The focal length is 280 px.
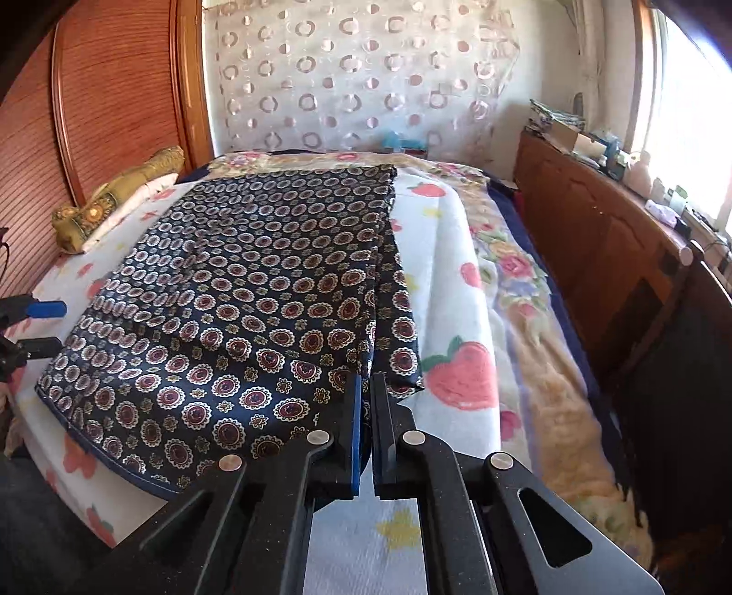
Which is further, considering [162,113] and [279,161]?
[279,161]

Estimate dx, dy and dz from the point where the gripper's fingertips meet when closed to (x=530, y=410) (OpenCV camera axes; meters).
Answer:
(0.314, 0.142, 0.336)

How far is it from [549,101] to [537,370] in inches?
80.88

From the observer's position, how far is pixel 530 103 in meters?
1.327

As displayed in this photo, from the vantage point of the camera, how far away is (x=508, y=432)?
0.439 meters

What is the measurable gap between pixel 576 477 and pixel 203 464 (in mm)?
575

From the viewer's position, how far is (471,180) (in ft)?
3.888

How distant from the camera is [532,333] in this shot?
0.598 metres

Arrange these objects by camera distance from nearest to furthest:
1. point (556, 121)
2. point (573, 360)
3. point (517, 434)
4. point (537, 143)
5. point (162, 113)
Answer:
point (517, 434)
point (573, 360)
point (162, 113)
point (556, 121)
point (537, 143)

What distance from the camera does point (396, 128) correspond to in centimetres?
172.5

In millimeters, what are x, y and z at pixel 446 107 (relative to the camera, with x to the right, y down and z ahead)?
(560, -1428, 1545)

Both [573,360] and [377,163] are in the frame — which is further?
[377,163]

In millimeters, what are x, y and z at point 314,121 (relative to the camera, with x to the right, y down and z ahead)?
(-360, -1404, 1721)

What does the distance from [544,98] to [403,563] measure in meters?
2.410

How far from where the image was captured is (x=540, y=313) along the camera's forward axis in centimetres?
64.0

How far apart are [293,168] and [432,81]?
47.13 inches

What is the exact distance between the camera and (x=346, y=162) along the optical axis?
1256mm

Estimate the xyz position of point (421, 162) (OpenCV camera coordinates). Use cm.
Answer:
(29.1, -78.2, 130.4)

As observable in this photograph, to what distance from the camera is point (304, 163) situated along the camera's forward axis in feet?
4.094

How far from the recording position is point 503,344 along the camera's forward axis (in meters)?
0.583

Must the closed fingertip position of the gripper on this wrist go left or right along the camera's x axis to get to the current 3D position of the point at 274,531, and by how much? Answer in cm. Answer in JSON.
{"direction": "left", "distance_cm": 2.0}

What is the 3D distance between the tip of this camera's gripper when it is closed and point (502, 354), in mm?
525

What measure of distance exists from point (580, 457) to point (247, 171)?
1560mm

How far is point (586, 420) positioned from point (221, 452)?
2.081ft

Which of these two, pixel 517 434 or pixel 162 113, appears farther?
pixel 162 113

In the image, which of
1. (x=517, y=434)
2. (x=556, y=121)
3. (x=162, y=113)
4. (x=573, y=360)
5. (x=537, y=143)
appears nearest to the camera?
(x=517, y=434)

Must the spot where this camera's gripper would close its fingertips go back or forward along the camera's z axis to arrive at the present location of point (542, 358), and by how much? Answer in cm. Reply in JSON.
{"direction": "forward", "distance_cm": 42.1}
